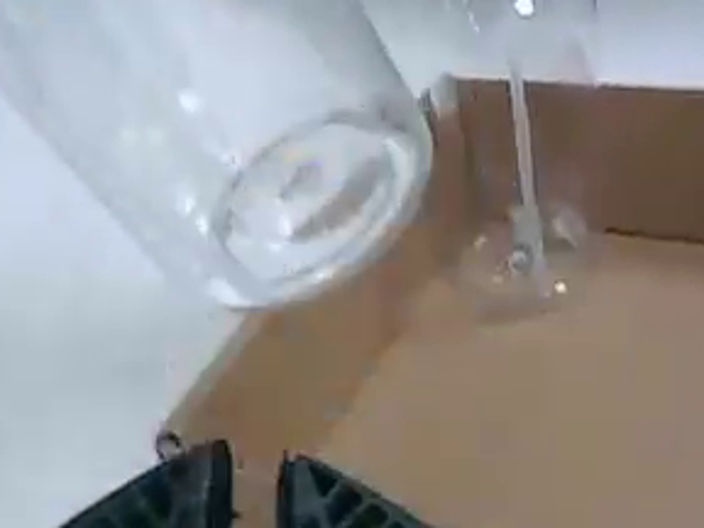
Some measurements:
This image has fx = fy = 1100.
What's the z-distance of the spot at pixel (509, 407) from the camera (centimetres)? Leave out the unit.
28.9
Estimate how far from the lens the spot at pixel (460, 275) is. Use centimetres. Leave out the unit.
32.3
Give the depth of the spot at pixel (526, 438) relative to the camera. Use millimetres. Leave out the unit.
280
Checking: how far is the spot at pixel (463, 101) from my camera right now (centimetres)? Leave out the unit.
28.9
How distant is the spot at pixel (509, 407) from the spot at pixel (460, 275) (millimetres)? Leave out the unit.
49
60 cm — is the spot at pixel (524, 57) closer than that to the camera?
Yes.
